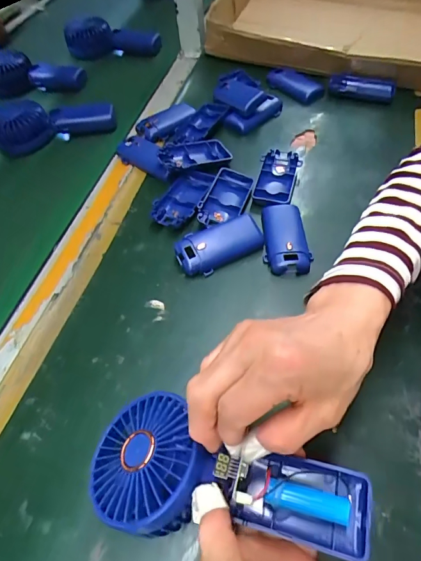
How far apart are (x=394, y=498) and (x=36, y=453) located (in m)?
0.275

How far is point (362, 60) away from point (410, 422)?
20.56 inches

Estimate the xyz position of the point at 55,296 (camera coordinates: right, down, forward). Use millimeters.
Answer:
(-159, 17, 386)

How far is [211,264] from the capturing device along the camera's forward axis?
0.397m

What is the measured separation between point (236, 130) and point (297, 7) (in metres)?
0.588

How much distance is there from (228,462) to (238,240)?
242mm

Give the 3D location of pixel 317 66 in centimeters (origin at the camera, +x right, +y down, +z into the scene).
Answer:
(17.7, -35.7, 62.7)

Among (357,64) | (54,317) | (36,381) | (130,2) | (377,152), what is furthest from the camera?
(130,2)

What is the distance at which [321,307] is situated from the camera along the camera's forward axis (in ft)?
0.798

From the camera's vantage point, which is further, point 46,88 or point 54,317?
point 46,88

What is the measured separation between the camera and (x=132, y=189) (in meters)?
0.484

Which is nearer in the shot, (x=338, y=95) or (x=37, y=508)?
(x=37, y=508)

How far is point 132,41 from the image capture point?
74.1cm

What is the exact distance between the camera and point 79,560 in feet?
0.867

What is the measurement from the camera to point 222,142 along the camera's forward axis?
538 mm

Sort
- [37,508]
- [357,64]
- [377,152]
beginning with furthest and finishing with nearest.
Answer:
[357,64], [377,152], [37,508]

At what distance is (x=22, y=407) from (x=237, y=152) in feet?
1.336

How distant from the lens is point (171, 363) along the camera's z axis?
33.8cm

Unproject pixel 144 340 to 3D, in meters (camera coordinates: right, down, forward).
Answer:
(-0.063, 0.057, 0.360)

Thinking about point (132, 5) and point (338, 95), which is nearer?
point (338, 95)

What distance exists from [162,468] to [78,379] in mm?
140

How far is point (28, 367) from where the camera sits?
13.63 inches

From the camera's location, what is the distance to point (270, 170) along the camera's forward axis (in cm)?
48.4
